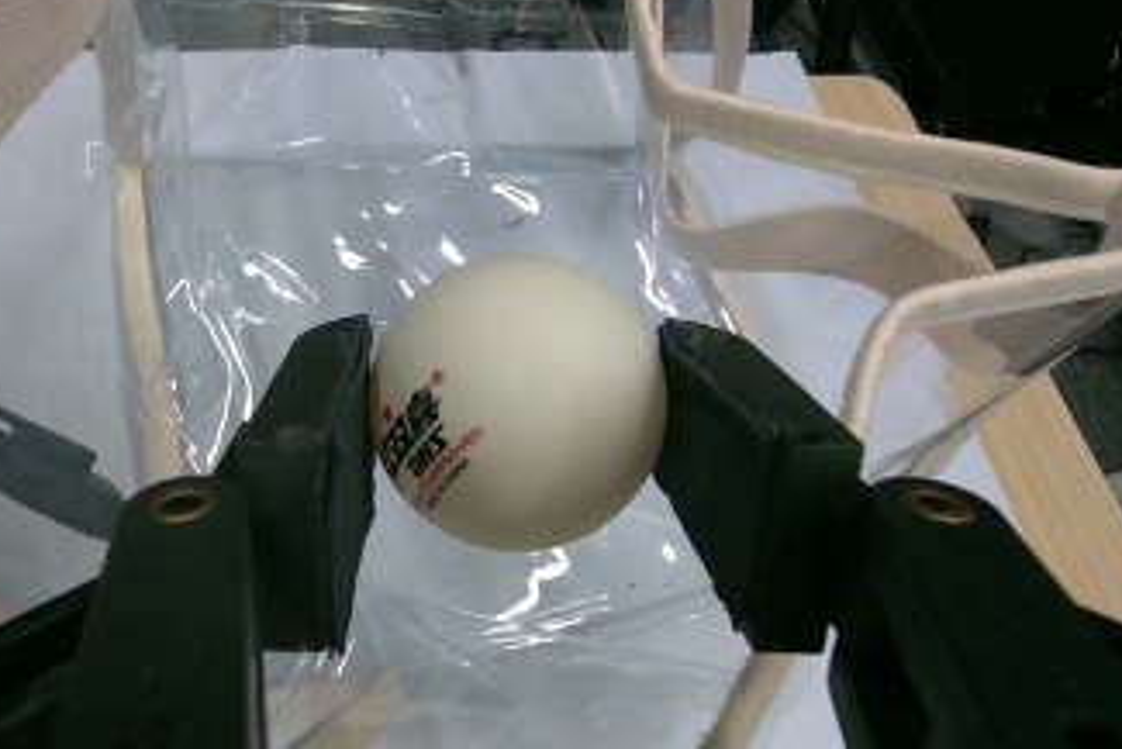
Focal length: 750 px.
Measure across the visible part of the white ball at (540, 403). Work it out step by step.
True size ~ 3.5 cm
Endpoints: (374, 403), (664, 403)
Size in pixels = 664 - 374 = 290 px
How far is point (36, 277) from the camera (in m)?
0.261
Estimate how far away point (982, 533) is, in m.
0.063
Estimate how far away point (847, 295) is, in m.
0.359
